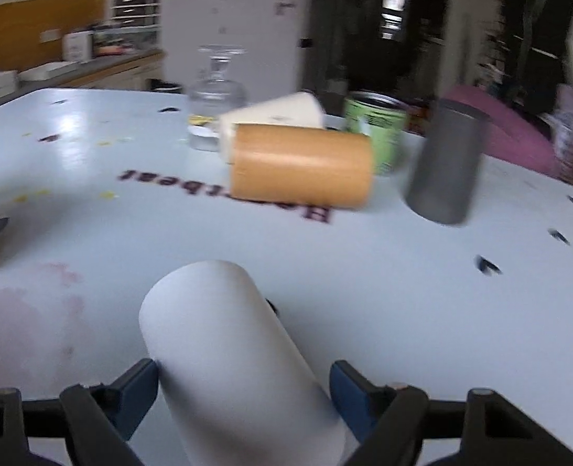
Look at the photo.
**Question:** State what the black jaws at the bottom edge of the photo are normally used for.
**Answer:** Gripping and holding objects

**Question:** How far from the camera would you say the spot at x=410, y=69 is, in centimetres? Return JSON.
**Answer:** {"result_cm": 385.4}

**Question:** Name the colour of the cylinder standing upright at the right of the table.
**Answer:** Dark grey

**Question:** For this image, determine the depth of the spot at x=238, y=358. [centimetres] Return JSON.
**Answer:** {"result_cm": 11.9}

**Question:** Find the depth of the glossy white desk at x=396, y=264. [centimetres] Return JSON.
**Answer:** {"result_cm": 29.3}

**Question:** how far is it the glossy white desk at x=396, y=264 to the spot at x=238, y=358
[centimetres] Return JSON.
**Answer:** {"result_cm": 20.1}

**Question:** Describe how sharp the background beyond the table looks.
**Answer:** The background beyond the table is blurry and out of focus.

